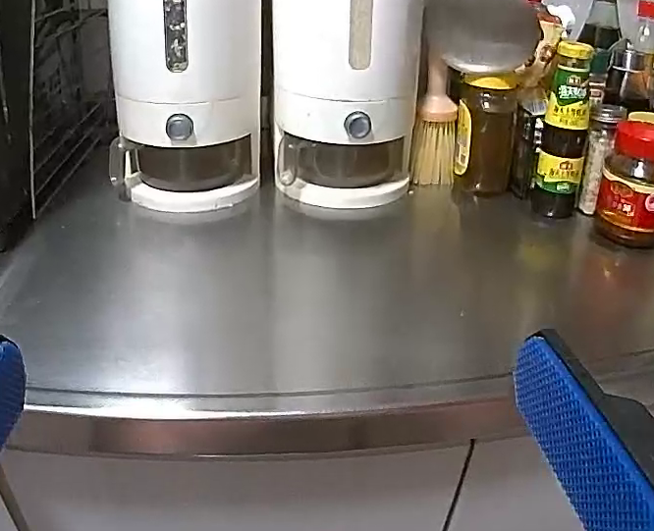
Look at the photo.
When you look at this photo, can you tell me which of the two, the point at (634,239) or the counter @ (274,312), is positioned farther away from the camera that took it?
the point at (634,239)
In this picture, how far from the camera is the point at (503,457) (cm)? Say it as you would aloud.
forty-five centimetres
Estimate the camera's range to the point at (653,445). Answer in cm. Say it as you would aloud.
eight centimetres
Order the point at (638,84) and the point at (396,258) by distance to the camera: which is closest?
the point at (396,258)
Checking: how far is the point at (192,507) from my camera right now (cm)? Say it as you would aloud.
forty-four centimetres
